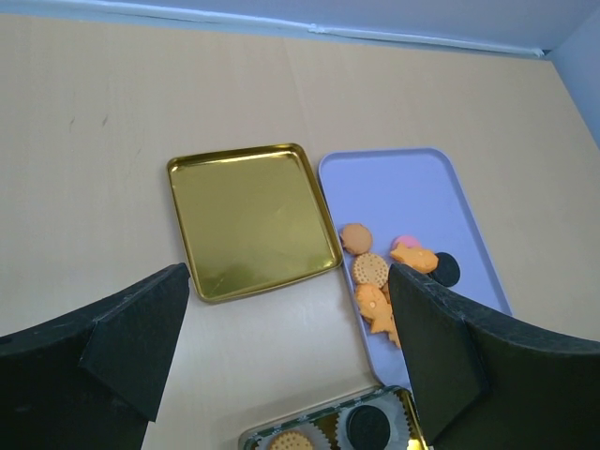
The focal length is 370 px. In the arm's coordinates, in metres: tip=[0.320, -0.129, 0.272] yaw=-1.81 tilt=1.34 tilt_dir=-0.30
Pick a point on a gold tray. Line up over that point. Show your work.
Gold tray: pixel (259, 232)
Going straight down, the gripper lands at: (226, 350)
Gap right in the picture: about 0.026 m
Gap up in the picture: about 0.133 m
Picture right, in the arm's axes = (cos(yaw), sin(yaw)) = (cos(-1.81), sin(-1.81)) = (-0.237, -0.972)
Picture up, in the arm's axes = (-sin(yaw), cos(yaw)) = (0.972, -0.237)
Move = gap right * picture right + gap up * picture up = 0.026 * (-0.237, -0.972) + 0.133 * (0.972, -0.237) = (0.123, -0.057) m
Goal = tip + move = (0.320, -0.129) + (0.123, -0.057) = (0.443, -0.186) m
Distance to move = sqrt(0.123^2 + (-0.057)^2) = 0.136 m
Lined up before the move (within 0.02 m)? 0.136 >= 0.02, so no
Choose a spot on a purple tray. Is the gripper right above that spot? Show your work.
Purple tray: pixel (398, 192)
Going straight down, the gripper lands at: (226, 350)
Gap right in the picture: about 0.218 m
Gap up in the picture: about 0.217 m
Picture right, in the arm's axes = (cos(yaw), sin(yaw)) = (cos(-1.81), sin(-1.81)) = (-0.237, -0.972)
Picture up, in the arm's axes = (-sin(yaw), cos(yaw)) = (0.972, -0.237)
Move = gap right * picture right + gap up * picture up = 0.218 * (-0.237, -0.972) + 0.217 * (0.972, -0.237) = (0.159, -0.263) m
Goal = tip + move = (0.320, -0.129) + (0.159, -0.263) = (0.479, -0.392) m
Distance to move = sqrt(0.159^2 + (-0.263)^2) = 0.307 m
Lined up (within 0.02 m)? 0.307 >= 0.02, so no
